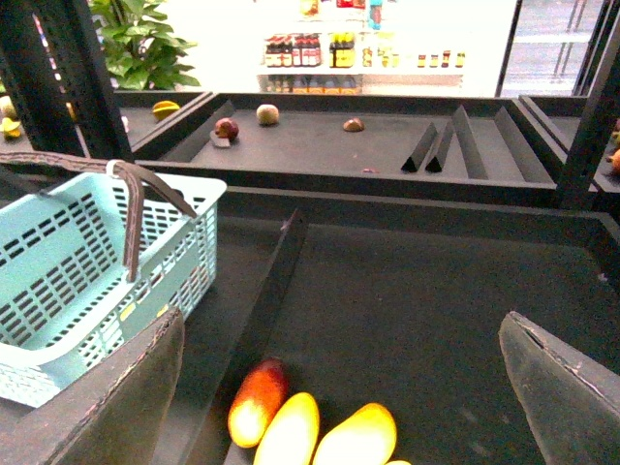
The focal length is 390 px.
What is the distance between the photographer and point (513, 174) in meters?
1.07

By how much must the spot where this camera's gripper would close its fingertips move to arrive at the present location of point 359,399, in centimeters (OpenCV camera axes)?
(5.9, 19.6, 41.6)

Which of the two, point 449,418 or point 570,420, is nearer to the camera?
point 570,420

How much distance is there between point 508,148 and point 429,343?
90.0cm

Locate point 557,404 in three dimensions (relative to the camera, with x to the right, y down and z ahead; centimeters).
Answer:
(5.1, 3.5, 7.9)

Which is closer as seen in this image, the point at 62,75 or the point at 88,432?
the point at 88,432

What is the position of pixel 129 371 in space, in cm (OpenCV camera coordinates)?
(-3.5, 2.6, 7.4)

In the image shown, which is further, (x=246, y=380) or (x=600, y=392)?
(x=246, y=380)

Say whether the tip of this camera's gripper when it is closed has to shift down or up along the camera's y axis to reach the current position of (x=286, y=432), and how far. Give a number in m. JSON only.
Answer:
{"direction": "down", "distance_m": 0.199}

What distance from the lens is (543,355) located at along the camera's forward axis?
8.3 cm

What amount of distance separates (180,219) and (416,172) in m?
0.78

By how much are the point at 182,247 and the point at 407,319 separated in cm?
37.4

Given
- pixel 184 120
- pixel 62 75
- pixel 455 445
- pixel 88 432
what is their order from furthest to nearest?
pixel 184 120
pixel 62 75
pixel 455 445
pixel 88 432

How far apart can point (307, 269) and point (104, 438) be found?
0.68 m

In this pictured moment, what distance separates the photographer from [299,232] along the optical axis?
824mm

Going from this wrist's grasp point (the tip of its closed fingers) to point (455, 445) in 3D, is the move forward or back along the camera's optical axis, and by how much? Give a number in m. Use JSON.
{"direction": "forward", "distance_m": 0.364}

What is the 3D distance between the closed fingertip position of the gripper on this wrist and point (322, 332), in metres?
0.53

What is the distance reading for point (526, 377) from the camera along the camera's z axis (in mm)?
88

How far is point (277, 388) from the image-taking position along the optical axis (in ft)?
1.61

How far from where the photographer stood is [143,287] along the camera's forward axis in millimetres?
469

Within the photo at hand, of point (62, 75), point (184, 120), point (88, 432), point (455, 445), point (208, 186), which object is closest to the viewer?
point (88, 432)

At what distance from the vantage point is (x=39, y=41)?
796 millimetres

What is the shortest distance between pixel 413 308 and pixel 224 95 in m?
1.36

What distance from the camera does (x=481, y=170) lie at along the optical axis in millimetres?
1056

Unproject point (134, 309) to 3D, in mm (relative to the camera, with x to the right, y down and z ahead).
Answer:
(-210, 86, 458)

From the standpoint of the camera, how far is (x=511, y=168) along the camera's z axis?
1111mm

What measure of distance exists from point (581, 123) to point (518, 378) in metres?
0.83
